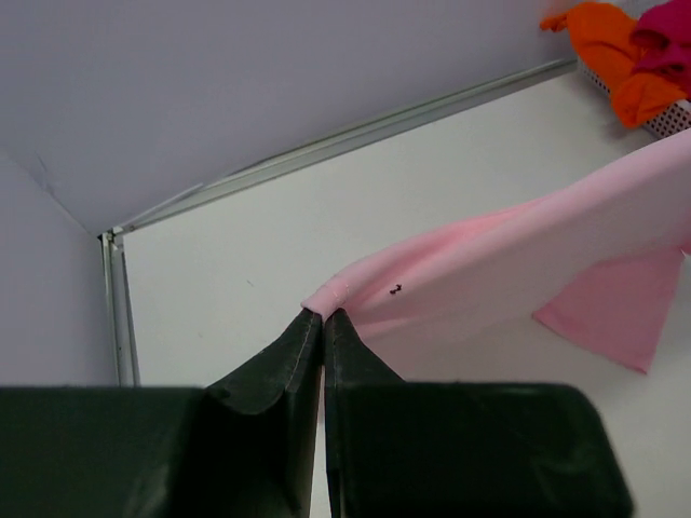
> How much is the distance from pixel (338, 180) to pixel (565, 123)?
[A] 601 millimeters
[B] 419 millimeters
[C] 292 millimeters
[B] 419 millimeters
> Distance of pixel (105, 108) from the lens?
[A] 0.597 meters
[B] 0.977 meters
[A] 0.597 meters
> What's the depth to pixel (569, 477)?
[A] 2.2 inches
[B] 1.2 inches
[B] 1.2 inches
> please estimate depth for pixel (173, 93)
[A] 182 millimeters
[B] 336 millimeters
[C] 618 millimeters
[C] 618 millimeters
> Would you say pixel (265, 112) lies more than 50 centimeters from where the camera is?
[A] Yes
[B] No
[A] Yes
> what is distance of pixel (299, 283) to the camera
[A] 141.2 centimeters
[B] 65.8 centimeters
[B] 65.8 centimeters
